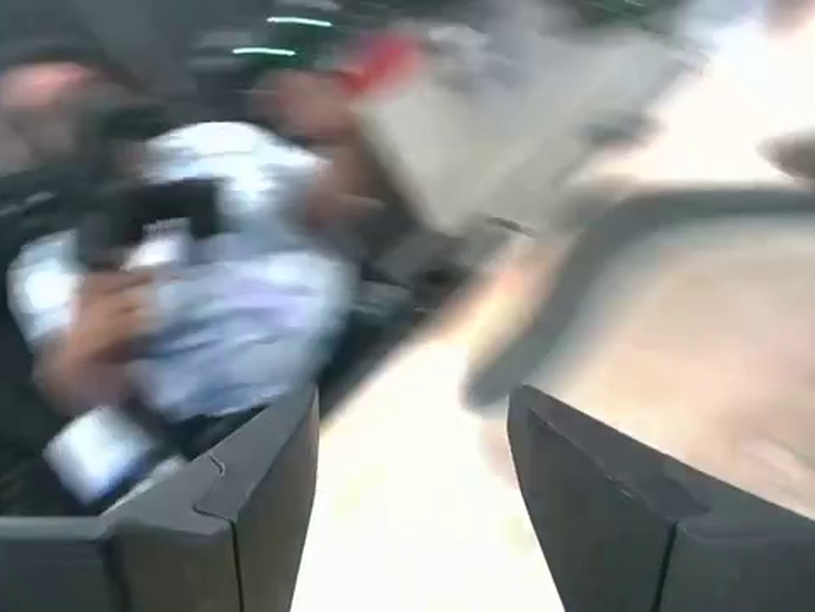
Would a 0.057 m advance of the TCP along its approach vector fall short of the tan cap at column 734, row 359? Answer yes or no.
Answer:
Yes
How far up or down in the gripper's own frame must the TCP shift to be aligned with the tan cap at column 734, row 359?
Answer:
The up/down offset of the tan cap at column 734, row 359 from the tool axis, in gripper coordinates, is 0.059 m down.
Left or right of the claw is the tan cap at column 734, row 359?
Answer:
From the hand's current position, the tan cap at column 734, row 359 is to the right.
